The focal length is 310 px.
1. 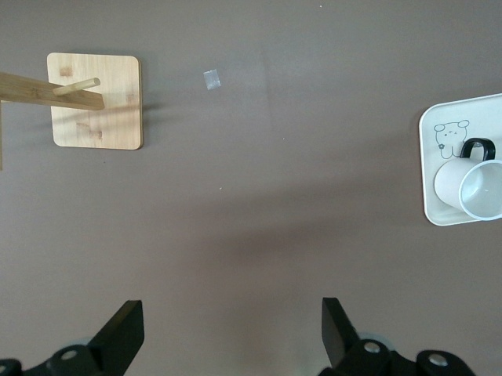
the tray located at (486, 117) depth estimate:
52.1cm
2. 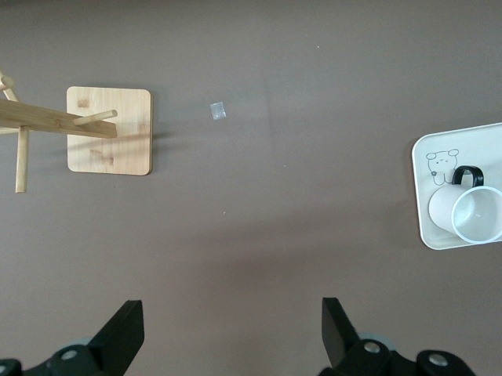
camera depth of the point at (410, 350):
60.1cm
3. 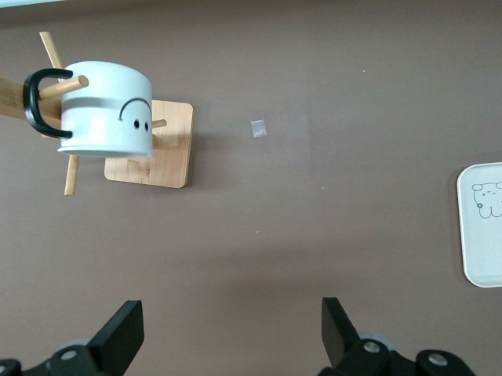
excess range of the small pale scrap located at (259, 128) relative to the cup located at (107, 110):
27.6cm
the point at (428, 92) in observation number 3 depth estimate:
54.1cm
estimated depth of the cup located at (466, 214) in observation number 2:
56.0cm
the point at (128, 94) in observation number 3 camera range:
30.0cm
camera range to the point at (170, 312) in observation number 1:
61.4cm
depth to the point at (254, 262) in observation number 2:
59.5cm
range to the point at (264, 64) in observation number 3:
56.1cm
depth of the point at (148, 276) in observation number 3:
58.7cm
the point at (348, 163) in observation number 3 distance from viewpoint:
55.4cm
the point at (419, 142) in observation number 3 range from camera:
54.4cm
